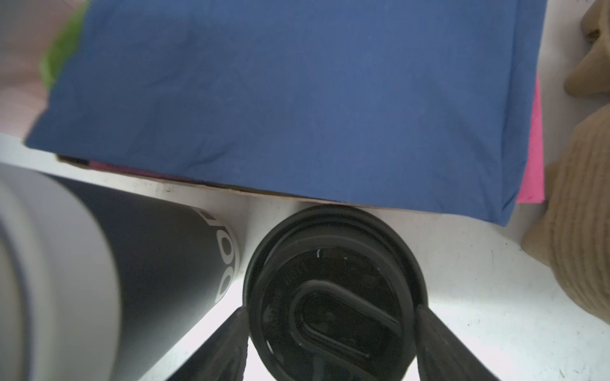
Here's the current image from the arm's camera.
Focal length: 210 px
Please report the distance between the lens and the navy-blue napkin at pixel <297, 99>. 0.098 meters
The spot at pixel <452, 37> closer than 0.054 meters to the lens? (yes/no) no
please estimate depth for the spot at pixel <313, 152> 0.095 meters
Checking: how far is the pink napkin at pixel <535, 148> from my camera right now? 0.091 meters
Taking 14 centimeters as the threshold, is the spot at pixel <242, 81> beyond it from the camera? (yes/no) no
